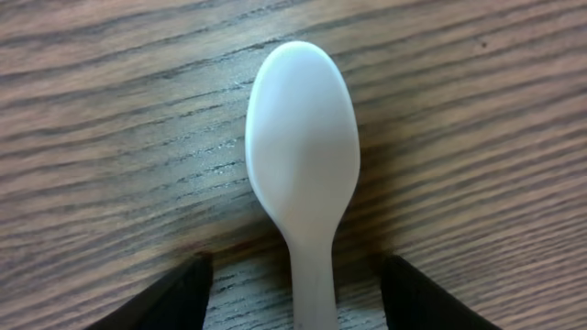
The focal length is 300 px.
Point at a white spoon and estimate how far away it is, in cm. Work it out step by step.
Pixel: (300, 137)
Endpoints: (252, 185), (355, 185)
Size in the image = 355 - 252 = 103 px
True size: about 3.1 cm
Depth = focal length * true size / size in the image = 300 * 3.1 / 103 = 9.0 cm
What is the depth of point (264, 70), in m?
0.09
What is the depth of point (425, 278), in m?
0.07
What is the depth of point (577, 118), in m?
0.09
